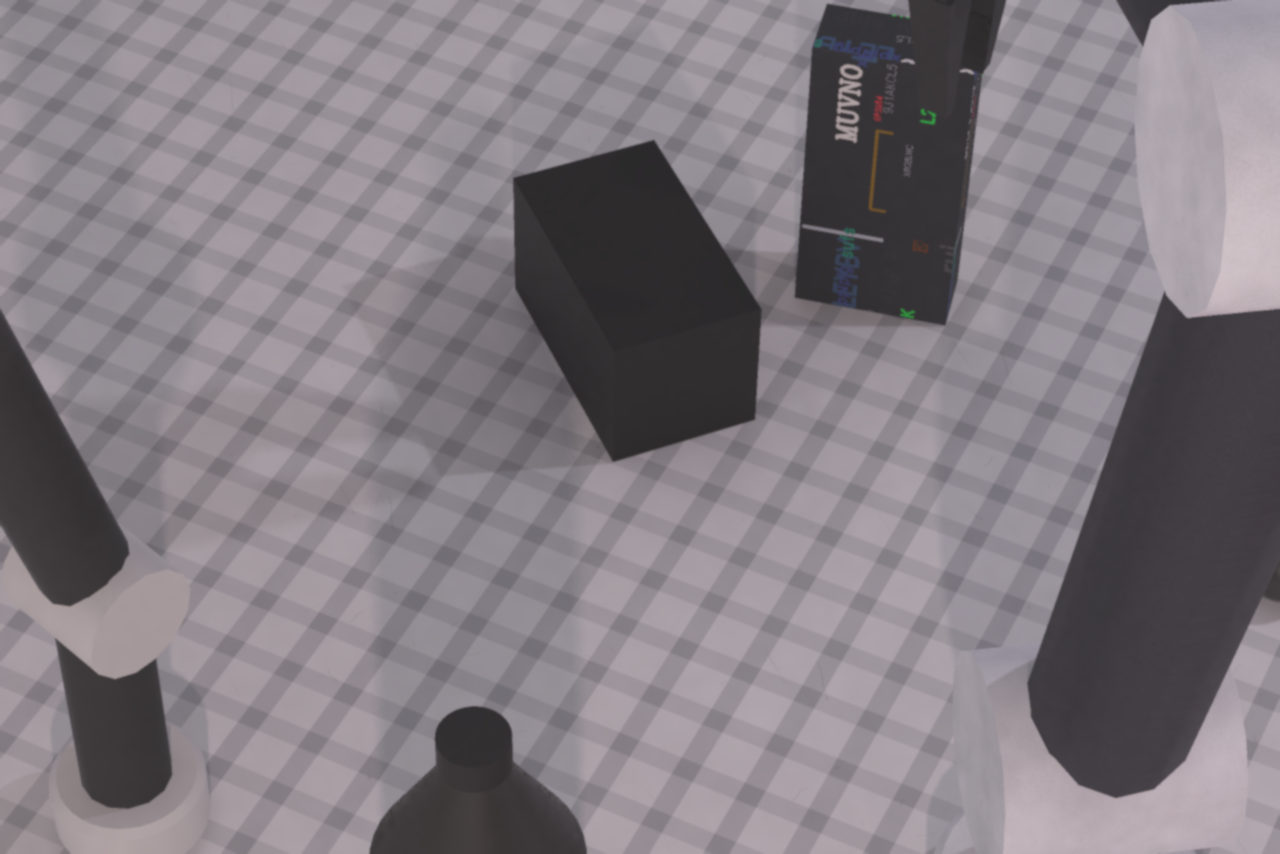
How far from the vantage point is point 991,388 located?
5.933ft

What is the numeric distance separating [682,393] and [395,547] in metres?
0.176

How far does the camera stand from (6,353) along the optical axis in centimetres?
130.4

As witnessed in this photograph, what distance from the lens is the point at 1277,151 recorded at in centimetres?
100.0

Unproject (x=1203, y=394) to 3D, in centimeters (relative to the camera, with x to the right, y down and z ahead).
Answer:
(19.8, -1.1, 113.4)

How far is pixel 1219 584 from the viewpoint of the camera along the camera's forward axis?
123.8 centimetres

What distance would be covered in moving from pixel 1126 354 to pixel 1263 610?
196 mm

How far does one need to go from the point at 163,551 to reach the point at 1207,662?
0.636 meters

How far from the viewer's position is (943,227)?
178.8 centimetres

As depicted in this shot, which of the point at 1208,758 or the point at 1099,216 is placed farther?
the point at 1099,216

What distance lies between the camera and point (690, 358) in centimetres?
173.0

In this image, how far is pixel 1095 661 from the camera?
1.320 meters

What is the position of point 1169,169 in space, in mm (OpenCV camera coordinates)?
(174, -84, 1058)

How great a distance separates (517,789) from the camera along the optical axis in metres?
1.259

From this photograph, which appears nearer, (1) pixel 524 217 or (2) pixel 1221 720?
(2) pixel 1221 720

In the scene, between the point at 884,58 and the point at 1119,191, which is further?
the point at 1119,191

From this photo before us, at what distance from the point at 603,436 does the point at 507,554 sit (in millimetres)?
94
